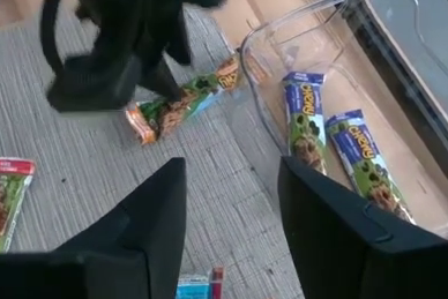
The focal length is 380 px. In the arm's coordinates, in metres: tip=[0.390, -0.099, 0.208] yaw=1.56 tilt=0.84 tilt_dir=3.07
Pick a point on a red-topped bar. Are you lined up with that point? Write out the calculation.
Red-topped bar: at (0, 201)
Going straight down, the gripper lands at: (189, 255)
Offset right in the image: about -0.148 m
Offset up in the image: about 0.034 m
Image right, in the arm's axes = (cos(yaw), sin(yaw)) = (cos(1.56), sin(1.56)) = (0.011, 1.000)
Image up, in the arm's axes = (-sin(yaw), cos(yaw)) = (-1.000, 0.011)
Move = offset right * image right + offset up * image up = -0.148 * (0.011, 1.000) + 0.034 * (-1.000, 0.011) = (-0.036, -0.148) m
New position = tip + move = (0.390, -0.099) + (-0.036, -0.148) = (0.354, -0.247) m
Length of the move = sqrt((-0.036)^2 + (-0.148)^2) = 0.152 m
Lined up (within 0.02 m)? 0.152 >= 0.02, so no
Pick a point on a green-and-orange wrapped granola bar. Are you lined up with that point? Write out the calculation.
Green-and-orange wrapped granola bar: at (185, 101)
Going straight down, the gripper lands at: (189, 255)
Offset right in the image: about -0.005 m
Offset up in the image: about 0.131 m
Image right, in the arm's axes = (cos(yaw), sin(yaw)) = (cos(1.56), sin(1.56)) = (0.011, 1.000)
Image up, in the arm's axes = (-sin(yaw), cos(yaw)) = (-1.000, 0.011)
Move = offset right * image right + offset up * image up = -0.005 * (0.011, 1.000) + 0.131 * (-1.000, 0.011) = (-0.131, -0.004) m
New position = tip + move = (0.390, -0.099) + (-0.131, -0.004) = (0.259, -0.103) m
Length of the move = sqrt((-0.131)^2 + (-0.004)^2) = 0.131 m
Lined up (within 0.02 m)? 0.131 >= 0.02, so no
